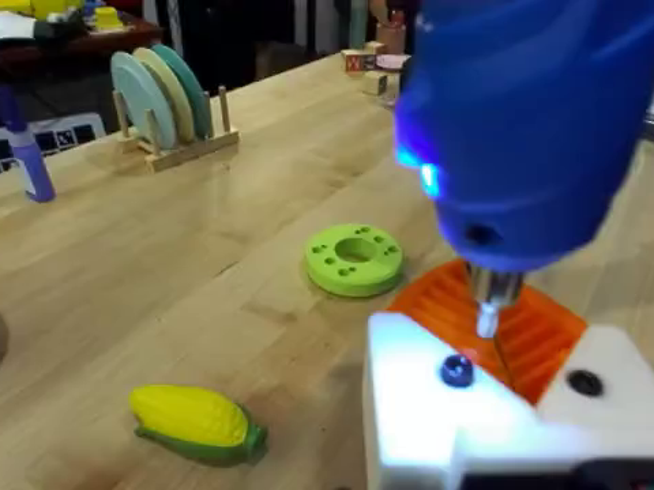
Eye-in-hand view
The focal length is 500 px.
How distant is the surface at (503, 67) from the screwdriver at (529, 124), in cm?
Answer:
1.0 cm.
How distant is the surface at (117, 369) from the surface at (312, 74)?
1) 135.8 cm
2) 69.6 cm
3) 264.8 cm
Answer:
2
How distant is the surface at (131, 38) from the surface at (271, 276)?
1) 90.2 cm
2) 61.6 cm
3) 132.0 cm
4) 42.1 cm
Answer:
3
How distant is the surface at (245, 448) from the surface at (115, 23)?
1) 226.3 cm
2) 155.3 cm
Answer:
2
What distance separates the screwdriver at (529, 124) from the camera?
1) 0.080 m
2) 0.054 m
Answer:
1
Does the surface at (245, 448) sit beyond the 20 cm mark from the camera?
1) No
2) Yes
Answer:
2
